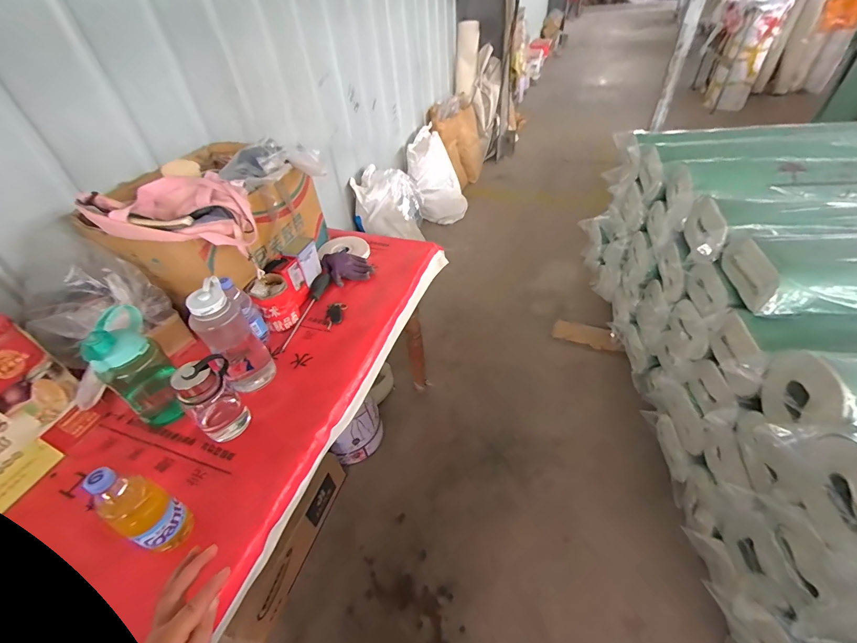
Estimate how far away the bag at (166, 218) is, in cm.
81.4
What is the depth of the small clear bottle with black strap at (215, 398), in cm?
72.3
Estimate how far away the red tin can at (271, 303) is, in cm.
95.9
